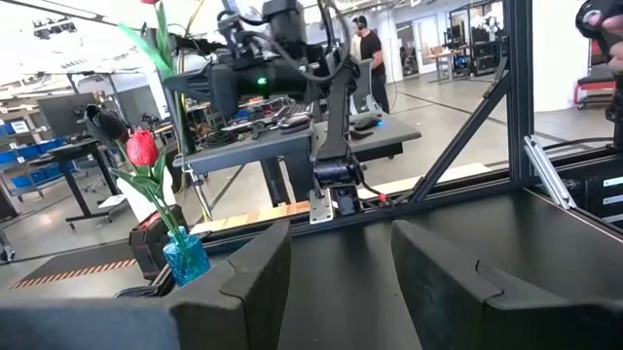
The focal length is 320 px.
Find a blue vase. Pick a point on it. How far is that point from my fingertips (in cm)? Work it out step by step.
Where the fingertips would meet: pixel (343, 233), depth ≈ 11.0 cm
Blue vase: pixel (185, 256), depth ≈ 54.3 cm
Ahead = object depth - fingertip depth = 54.3 - 11.0 = 43.3 cm
Right of the fingertips ≈ -23.3 cm
Down from the fingertips ≈ 11.6 cm
Distance = sqrt(ahead^2 + right^2 + down^2) = sqrt(43.3^2 + (-23.3)^2 + 11.6^2) = 50.5 cm
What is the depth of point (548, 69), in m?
3.50
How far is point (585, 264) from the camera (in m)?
0.41
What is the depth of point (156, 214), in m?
2.38
